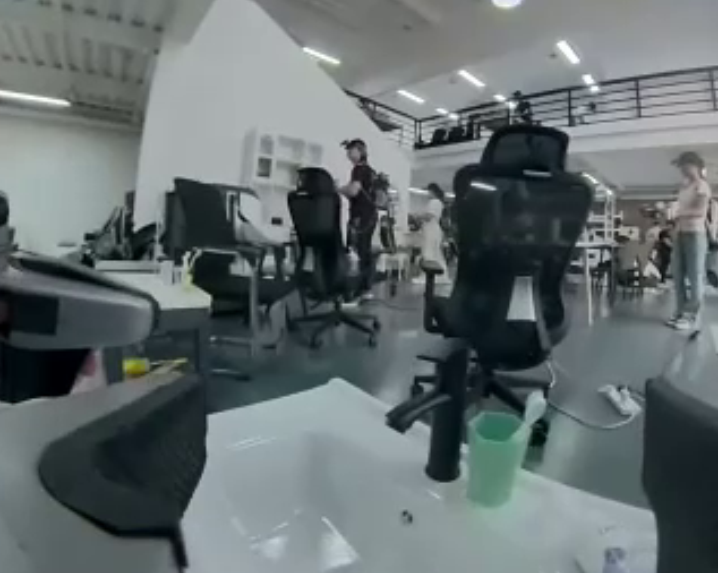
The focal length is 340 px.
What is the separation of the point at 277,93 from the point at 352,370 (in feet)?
12.143

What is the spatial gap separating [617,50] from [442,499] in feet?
24.195

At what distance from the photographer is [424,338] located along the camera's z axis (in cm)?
264.6

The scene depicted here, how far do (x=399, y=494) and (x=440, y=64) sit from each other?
8290mm

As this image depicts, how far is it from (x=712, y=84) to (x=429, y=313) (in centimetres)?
640.8

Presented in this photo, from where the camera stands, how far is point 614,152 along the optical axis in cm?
454.3

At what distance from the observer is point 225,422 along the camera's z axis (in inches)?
21.68

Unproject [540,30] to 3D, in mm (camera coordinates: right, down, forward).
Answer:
(3471, -4942, 4947)

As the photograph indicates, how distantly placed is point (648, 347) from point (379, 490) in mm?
2760

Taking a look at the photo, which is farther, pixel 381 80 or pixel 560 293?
pixel 381 80

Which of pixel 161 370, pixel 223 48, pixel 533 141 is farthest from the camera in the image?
pixel 223 48

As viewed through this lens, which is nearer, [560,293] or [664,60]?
[560,293]

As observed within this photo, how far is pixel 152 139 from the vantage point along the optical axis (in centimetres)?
282.3

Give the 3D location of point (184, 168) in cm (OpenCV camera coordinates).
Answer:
(-180.4, -112.7, 324.4)

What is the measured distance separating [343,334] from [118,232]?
5.702 ft

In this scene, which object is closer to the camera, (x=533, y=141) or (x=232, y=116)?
(x=533, y=141)

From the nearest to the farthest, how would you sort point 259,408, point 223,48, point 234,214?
point 259,408
point 234,214
point 223,48

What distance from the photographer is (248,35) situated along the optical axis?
347.2cm

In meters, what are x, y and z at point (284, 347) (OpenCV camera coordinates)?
(-0.505, 0.417, 2.375)

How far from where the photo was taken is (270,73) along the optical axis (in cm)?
387.2

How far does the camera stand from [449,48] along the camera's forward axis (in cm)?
634.2

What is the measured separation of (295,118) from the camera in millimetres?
4309

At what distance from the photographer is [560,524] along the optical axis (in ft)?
1.049
